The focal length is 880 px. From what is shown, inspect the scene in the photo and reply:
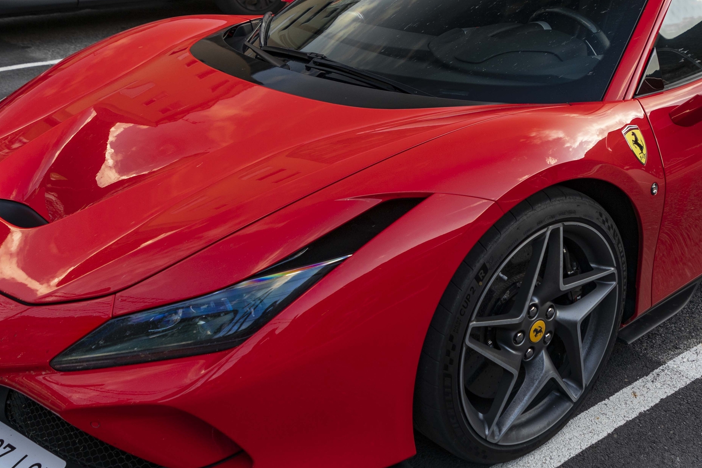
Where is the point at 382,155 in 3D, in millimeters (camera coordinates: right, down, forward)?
(74, -180, 1996)

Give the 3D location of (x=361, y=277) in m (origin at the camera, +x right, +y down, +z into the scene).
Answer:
(0.02, 0.09, 1.80)

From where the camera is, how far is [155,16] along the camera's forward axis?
25.4 ft

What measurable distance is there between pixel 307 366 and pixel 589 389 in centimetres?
97

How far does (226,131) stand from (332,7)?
0.86 m

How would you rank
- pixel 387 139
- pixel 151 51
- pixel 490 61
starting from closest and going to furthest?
1. pixel 387 139
2. pixel 490 61
3. pixel 151 51

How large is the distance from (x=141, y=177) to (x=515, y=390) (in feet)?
3.50

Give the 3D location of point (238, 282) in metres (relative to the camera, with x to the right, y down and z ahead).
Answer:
(-0.22, 0.10, 1.78)

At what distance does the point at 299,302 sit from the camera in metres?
1.76

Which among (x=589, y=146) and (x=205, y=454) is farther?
(x=589, y=146)

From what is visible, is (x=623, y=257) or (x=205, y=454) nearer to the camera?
(x=205, y=454)

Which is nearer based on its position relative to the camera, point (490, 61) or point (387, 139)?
point (387, 139)

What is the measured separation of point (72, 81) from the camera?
2887mm

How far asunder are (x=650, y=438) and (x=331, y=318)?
1.09 meters

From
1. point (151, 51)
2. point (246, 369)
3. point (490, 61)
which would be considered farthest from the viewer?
point (151, 51)

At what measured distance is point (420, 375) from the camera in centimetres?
196

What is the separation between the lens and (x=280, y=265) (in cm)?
180

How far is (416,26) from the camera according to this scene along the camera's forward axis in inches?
104

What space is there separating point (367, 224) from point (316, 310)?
230 millimetres

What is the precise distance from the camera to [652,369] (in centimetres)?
265

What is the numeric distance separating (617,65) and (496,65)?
337 millimetres

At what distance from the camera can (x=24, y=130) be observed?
8.48ft

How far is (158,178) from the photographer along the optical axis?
2121mm
